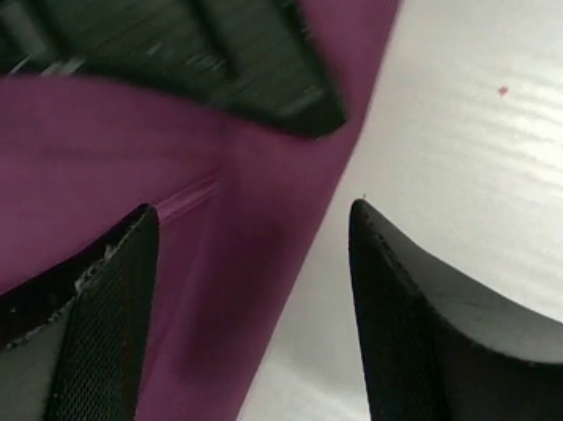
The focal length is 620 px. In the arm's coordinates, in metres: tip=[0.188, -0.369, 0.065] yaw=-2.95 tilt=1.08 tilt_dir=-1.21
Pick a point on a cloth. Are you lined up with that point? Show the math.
Cloth: pixel (26, 167)
Where the gripper would land if lowered straight down: (299, 223)
Error right in the image ~ -0.107 m
Error up in the image ~ 0.023 m
Image right, in the arm's axes = (cos(yaw), sin(yaw)) = (cos(-2.95), sin(-2.95)) = (-0.982, -0.190)
Image up, in the arm's axes = (-sin(yaw), cos(yaw)) = (0.190, -0.982)
Move = error right * image right + error up * image up = -0.107 * (-0.982, -0.190) + 0.023 * (0.190, -0.982) = (0.109, -0.002) m
Target = tip + move = (0.188, -0.369) + (0.109, -0.002) = (0.297, -0.371) m
Length of the move = sqrt(0.109**2 + (-0.002)**2) = 0.109 m
Lined up (within 0.02 m)? 0.109 >= 0.02, so no
